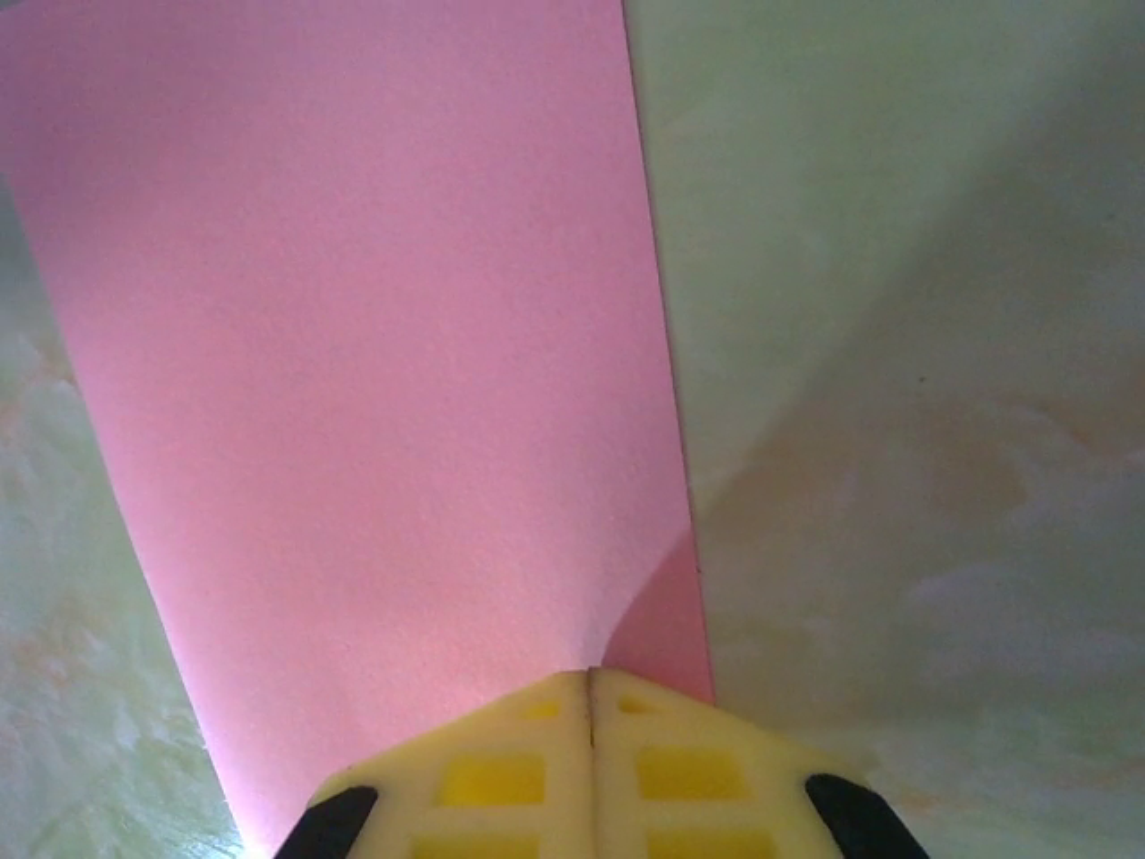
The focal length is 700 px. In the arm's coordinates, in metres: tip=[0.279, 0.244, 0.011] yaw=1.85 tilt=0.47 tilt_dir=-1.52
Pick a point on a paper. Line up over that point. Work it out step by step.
Paper: at (340, 237)
Where the gripper would land: (596, 695)
Offset right in the picture ~ -0.032 m
Offset up in the picture ~ 0.060 m
Picture right, in the arm's axes = (cos(yaw), sin(yaw)) = (cos(1.85), sin(1.85)) = (-0.276, 0.961)
Picture up, in the arm's axes = (-sin(yaw), cos(yaw)) = (-0.961, -0.276)
Move = offset right * picture right + offset up * picture up = -0.032 * (-0.276, 0.961) + 0.060 * (-0.961, -0.276) = (-0.049, -0.047) m
Target = tip + move = (0.279, 0.244) + (-0.049, -0.047) = (0.230, 0.197) m
Distance to move = sqrt((-0.049)**2 + (-0.047)**2) = 0.068 m
Lined up before the move (within 0.02 m)? 0.068 >= 0.02, so no
